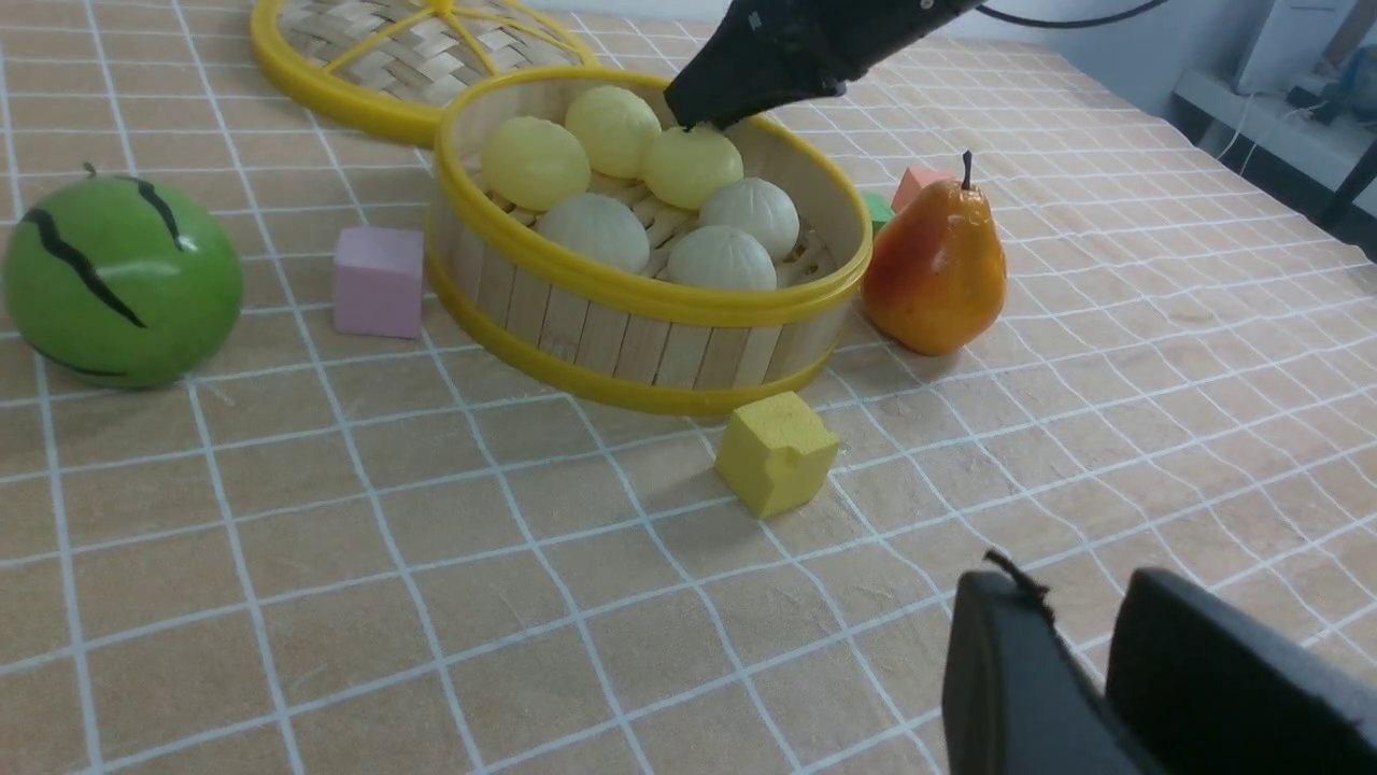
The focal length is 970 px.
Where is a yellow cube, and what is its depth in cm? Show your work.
Location: (777, 453)
Edges: (734, 491), (817, 413)
Size in the image = sqrt((817 - 734)**2 + (491 - 413)**2) = 114 px
Physical size ~ 4.8 cm
Distance = focal length * physical size / size in the image = 970 * 4.8 / 114 = 40.8 cm
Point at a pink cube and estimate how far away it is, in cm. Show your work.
Location: (379, 282)
Edges: (378, 227), (378, 335)
Size in the image = 335 - 227 = 108 px
Physical size ~ 4.7 cm
Distance = focal length * physical size / size in the image = 970 * 4.7 / 108 = 42.2 cm
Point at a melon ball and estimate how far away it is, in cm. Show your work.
Location: (121, 282)
Edges: (76, 370), (168, 188)
Size in the image = sqrt((168 - 76)**2 + (370 - 188)**2) = 204 px
Physical size ~ 7.1 cm
Distance = focal length * physical size / size in the image = 970 * 7.1 / 204 = 33.8 cm
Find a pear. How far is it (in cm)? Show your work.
Location: (933, 268)
Edges: (873, 325), (996, 224)
Size in the image = sqrt((996 - 873)**2 + (325 - 224)**2) = 159 px
Physical size ~ 8.1 cm
Distance = focal length * physical size / size in the image = 970 * 8.1 / 159 = 49.4 cm
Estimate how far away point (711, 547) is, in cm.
38.8
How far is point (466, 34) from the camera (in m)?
0.606
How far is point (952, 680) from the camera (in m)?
0.116
